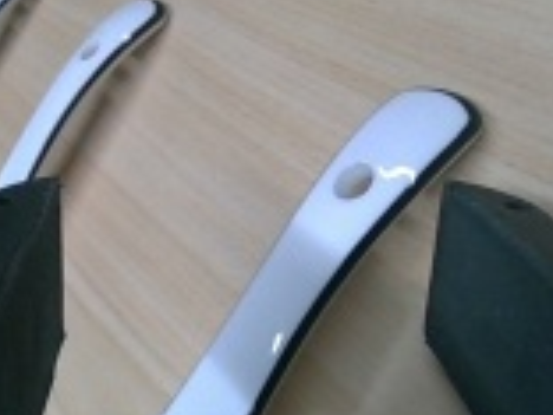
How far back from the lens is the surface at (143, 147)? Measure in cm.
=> 17.5
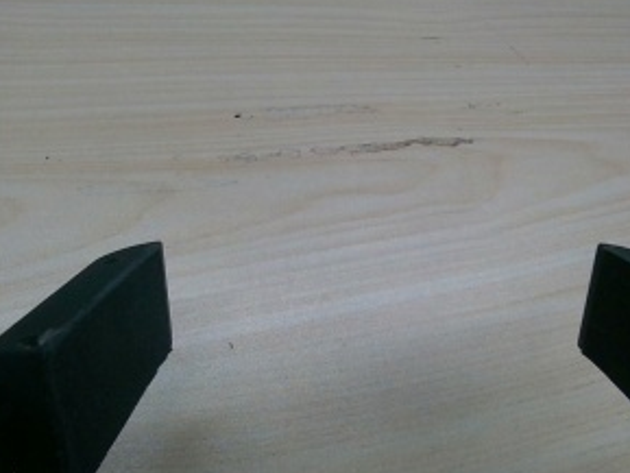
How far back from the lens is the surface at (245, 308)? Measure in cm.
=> 13.2
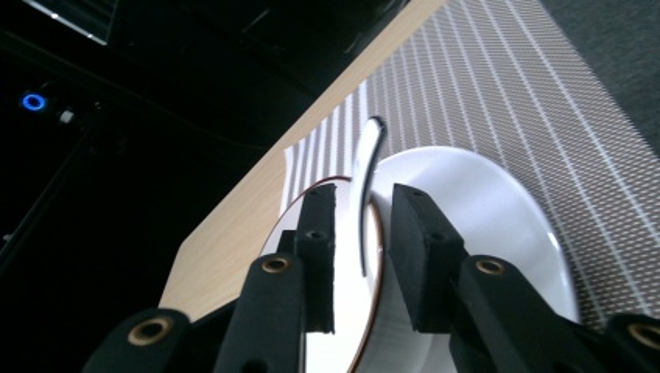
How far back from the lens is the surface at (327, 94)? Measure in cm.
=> 43.7
